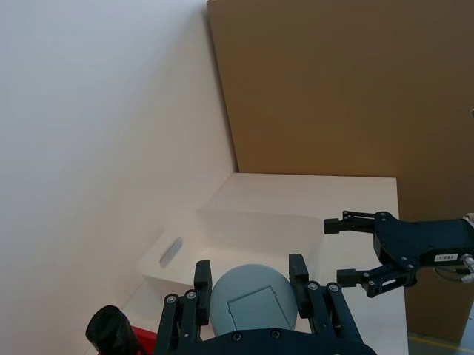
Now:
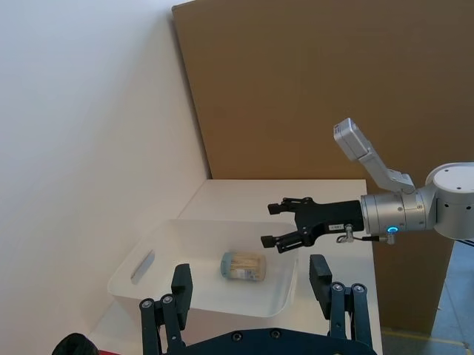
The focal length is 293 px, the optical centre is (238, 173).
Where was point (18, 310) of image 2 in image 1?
[60, 282]
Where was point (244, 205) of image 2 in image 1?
[270, 199]
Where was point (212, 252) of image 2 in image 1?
[237, 242]
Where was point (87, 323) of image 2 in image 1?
[118, 301]
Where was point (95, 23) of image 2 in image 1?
[135, 17]
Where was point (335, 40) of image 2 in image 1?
[371, 34]
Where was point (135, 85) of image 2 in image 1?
[170, 77]
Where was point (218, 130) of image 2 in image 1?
[247, 124]
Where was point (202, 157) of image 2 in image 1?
[230, 150]
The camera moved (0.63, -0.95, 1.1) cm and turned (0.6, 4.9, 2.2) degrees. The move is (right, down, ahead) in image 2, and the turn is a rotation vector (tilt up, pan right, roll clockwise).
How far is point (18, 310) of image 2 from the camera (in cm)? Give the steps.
Same point in image 1: (60, 282)
Lens distortion: small
Corrected for the turn = (60, 282) rotated by (-0.6, -4.9, -2.2) degrees = (28, 300)
Parallax in x = 28 - 18 = 10 px
Pixels from centre = 28 - 238 = -210 px
Depth = (focal length · move right - pixels from centre · move ahead) / parallax = (293 · 0.63 - (-210) · 1.1) / 10 = (184.59 - (-231)) / 10 = 415.59 / 10 = 41.6 cm
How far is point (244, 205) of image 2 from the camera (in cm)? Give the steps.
Same point in image 1: (270, 199)
Lens distortion: small
Corrected for the turn = (270, 199) rotated by (-0.6, -4.9, -2.2) degrees = (246, 201)
Parallax in y = 201 - 205 = -4 px, too small to triangulate
Depth ≈ 81.0 cm
